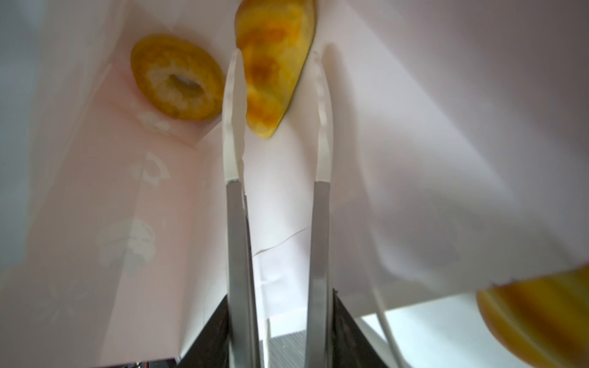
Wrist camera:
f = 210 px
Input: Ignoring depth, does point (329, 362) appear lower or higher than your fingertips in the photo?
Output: In the photo, point (329, 362) appears lower than the fingertips.
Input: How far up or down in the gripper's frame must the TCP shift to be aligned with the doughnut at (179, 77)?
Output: The up/down move of the end effector in its own frame that lines it up with the doughnut at (179, 77) is 0.085 m up.
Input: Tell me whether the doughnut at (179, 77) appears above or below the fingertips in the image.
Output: In the image, the doughnut at (179, 77) is above the fingertips.
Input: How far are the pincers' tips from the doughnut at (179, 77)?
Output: From the fingertips, the distance to the doughnut at (179, 77) comes to 0.211 m.
